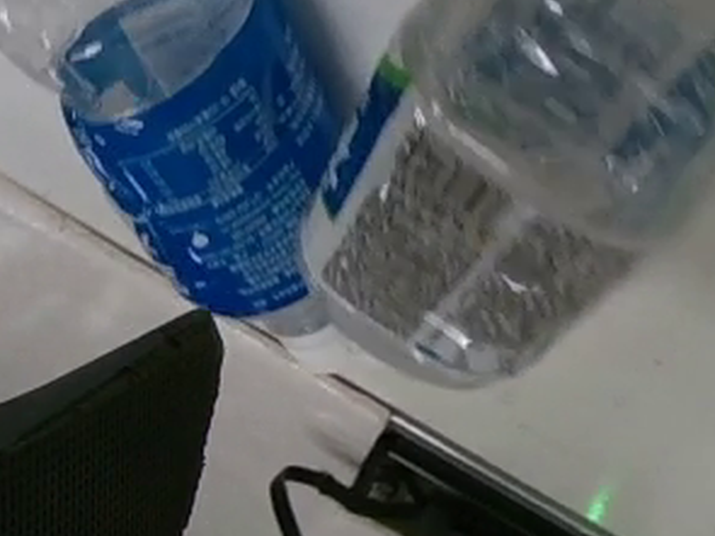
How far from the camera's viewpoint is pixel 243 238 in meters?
0.239

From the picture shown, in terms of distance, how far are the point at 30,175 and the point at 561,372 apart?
0.234m

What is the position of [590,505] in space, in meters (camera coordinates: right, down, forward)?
(0.094, 0.096, 0.377)

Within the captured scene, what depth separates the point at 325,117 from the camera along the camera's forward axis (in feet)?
0.824

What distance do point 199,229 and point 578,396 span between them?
15.1 centimetres

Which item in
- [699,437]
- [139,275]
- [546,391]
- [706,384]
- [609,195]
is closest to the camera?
[609,195]

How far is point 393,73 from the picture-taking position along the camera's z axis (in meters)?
0.165

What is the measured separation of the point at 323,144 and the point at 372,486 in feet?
0.825

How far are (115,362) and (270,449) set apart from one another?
386mm

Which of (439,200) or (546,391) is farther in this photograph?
(546,391)

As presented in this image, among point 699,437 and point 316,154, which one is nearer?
point 316,154

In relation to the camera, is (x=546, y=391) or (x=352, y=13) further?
(x=546, y=391)

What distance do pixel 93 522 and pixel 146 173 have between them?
0.411ft

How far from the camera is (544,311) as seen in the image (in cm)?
18.6

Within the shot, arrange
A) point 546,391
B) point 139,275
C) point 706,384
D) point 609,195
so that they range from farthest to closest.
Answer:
1. point 139,275
2. point 546,391
3. point 706,384
4. point 609,195

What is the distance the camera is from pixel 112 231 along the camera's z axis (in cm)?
41.0

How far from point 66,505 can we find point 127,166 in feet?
0.430

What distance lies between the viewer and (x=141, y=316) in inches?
17.96

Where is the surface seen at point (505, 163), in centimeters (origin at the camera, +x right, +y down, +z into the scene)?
(2.5, -1.8, 16.0)

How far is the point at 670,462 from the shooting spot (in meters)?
0.322

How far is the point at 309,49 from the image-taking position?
10.30 inches

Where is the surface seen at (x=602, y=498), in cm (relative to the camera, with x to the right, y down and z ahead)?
(9.6, 9.1, 36.7)

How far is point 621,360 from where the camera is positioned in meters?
0.293
